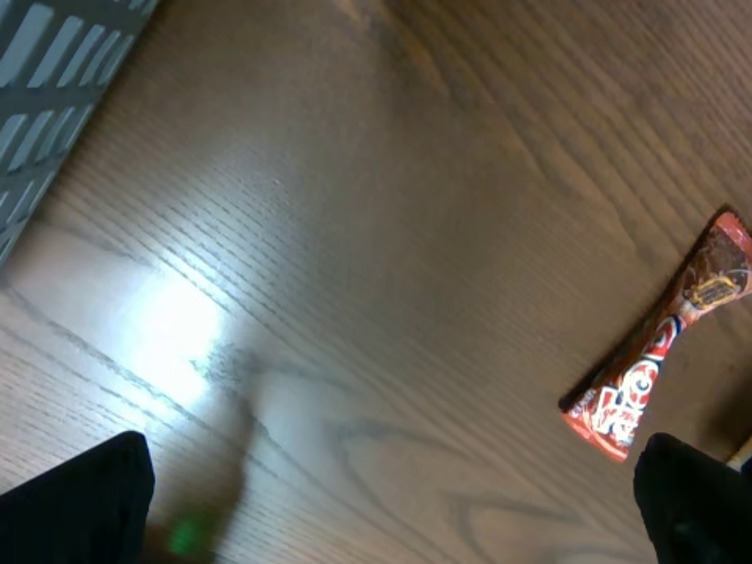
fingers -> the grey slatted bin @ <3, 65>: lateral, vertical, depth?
left by 4.5 inches; up by 2.5 inches; forward by 3.6 inches
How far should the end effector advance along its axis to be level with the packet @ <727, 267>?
9.0 inches
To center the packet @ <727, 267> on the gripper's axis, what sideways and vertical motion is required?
right by 8.6 inches; down by 2.5 inches
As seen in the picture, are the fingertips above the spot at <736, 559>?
yes
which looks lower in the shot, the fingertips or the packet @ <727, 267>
the fingertips
